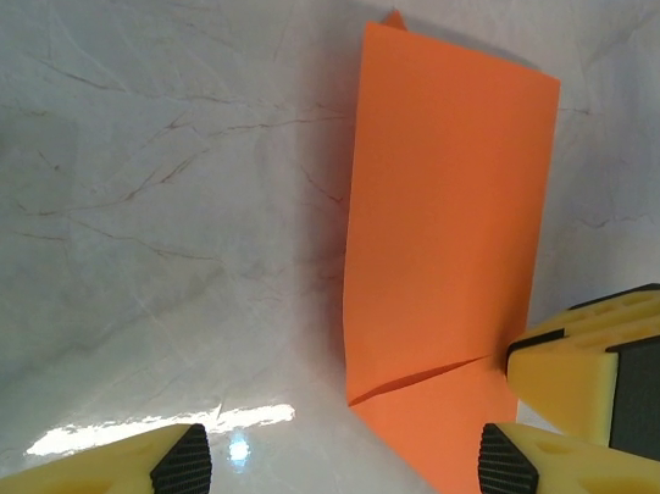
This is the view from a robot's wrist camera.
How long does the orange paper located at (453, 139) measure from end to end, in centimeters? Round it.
14 centimeters.
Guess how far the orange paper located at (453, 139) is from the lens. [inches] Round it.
6 inches.
